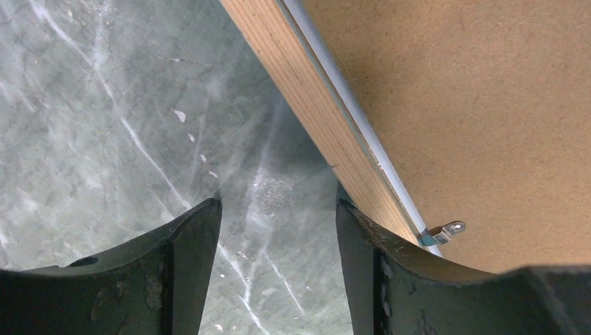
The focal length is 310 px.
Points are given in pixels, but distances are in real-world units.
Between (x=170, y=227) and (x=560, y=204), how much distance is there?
0.173m

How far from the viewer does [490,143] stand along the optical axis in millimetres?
134

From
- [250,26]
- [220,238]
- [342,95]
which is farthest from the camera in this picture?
[220,238]

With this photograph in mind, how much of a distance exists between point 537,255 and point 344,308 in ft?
0.359

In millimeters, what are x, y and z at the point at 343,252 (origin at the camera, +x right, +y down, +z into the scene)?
(20, 35, 128)

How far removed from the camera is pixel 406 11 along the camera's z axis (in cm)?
11.0

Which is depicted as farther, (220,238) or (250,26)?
(220,238)

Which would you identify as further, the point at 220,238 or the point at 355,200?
the point at 220,238

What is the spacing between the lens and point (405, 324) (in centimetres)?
6.3

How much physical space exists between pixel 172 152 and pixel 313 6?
0.271 ft

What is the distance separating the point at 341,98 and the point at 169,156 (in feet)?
0.257

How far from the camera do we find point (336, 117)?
0.118m

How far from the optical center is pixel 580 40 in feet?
0.372

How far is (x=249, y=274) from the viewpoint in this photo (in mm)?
177

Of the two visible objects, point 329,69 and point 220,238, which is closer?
point 329,69

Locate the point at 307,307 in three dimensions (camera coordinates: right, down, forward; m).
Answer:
(0.007, 0.086, 0.193)

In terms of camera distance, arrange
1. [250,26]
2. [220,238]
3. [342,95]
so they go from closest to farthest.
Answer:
[250,26]
[342,95]
[220,238]

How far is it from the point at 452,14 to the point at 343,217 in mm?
85

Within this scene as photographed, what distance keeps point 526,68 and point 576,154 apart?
4.9cm

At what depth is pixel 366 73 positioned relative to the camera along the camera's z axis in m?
0.120

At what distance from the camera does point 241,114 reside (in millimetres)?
129

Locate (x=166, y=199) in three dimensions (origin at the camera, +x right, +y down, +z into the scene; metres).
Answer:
(-0.062, 0.015, 0.149)

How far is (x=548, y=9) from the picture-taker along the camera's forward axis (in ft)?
0.357
